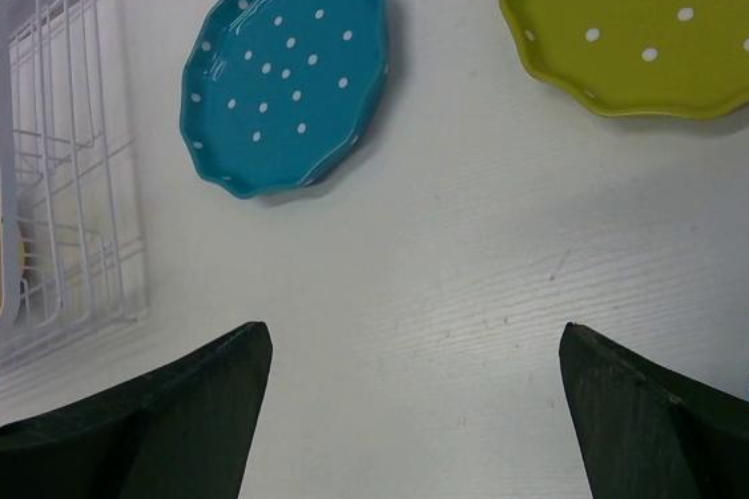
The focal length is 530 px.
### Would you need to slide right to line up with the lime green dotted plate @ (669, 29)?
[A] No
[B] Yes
[B] Yes

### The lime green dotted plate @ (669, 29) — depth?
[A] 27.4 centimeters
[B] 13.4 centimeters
[A] 27.4 centimeters

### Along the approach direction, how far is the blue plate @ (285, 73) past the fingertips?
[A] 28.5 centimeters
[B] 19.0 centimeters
[A] 28.5 centimeters

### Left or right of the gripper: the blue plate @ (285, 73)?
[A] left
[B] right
[A] left

